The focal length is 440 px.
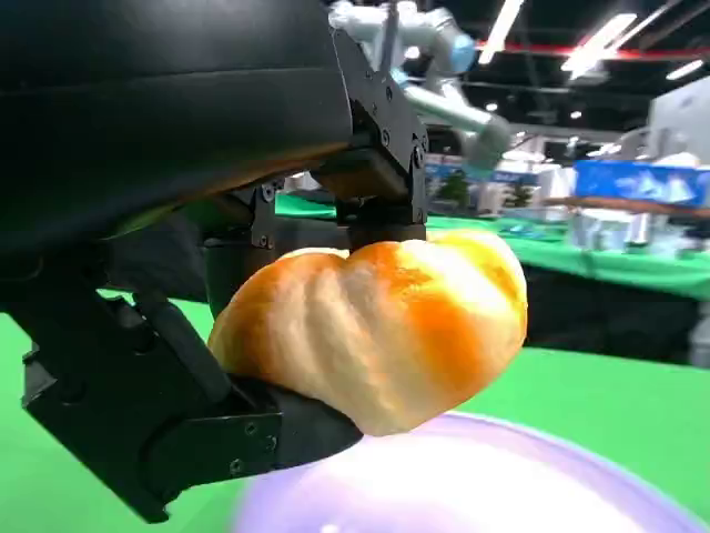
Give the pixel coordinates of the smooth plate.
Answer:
(499, 482)

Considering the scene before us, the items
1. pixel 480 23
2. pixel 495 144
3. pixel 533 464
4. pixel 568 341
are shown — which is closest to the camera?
pixel 533 464

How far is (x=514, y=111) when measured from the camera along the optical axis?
4.877 metres

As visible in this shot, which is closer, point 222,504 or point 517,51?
point 222,504

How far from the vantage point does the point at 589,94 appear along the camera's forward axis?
4775 millimetres

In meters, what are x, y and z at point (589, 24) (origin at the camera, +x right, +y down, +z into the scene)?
(2.247, -2.400, 4.245)

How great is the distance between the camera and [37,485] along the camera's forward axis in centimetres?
20.5

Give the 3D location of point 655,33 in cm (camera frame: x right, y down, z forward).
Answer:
(289.2, -231.4, 424.6)

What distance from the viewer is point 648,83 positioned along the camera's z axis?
4.695 m

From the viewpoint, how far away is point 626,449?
0.279 m

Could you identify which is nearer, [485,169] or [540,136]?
[485,169]

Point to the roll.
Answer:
(377, 333)

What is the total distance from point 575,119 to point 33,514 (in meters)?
5.577

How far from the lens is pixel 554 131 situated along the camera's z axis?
4.871m

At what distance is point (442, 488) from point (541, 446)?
6.5cm

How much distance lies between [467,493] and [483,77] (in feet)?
17.383

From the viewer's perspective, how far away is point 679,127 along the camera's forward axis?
1.246 meters

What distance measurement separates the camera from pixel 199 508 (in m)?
0.199

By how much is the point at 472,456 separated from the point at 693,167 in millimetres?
825
